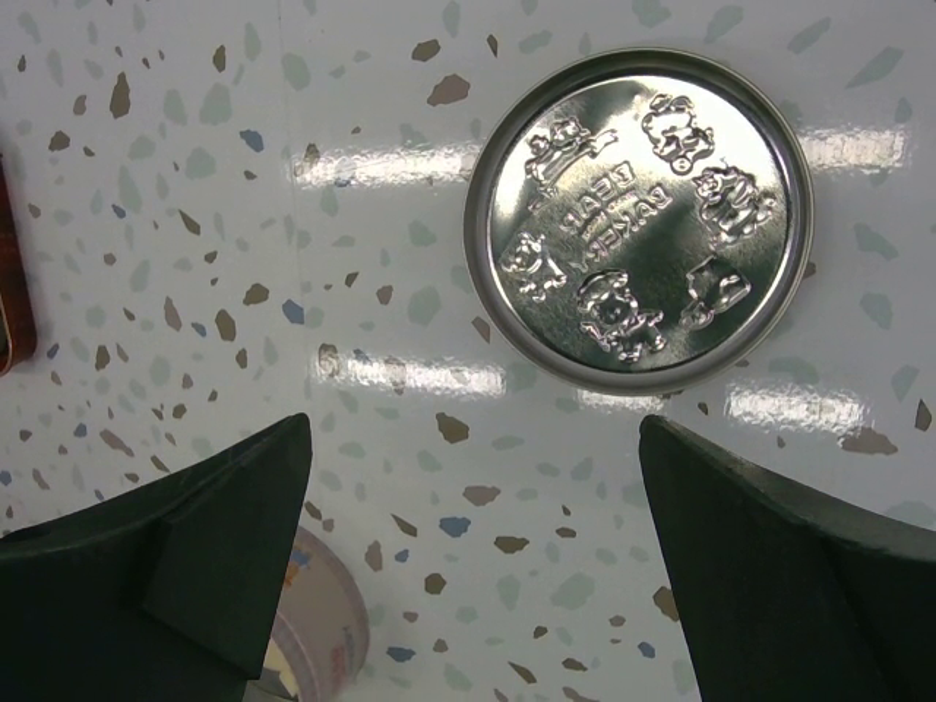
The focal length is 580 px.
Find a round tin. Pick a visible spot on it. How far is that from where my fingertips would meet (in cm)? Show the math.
Where the fingertips would meet: pixel (474, 429), depth: about 14.9 cm
Round tin: pixel (638, 208), depth: about 23.9 cm
Ahead = object depth - fingertip depth = 23.9 - 14.9 = 9.0 cm
Right of the fingertips: about 6.7 cm
Down from the fingertips: about -8.1 cm
Total distance = sqrt(ahead^2 + right^2 + down^2) = sqrt(9.0^2 + 6.7^2 + (-8.1)^2) = 13.8 cm
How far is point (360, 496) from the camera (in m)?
0.329
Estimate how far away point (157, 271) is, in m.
0.340
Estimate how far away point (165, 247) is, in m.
0.333
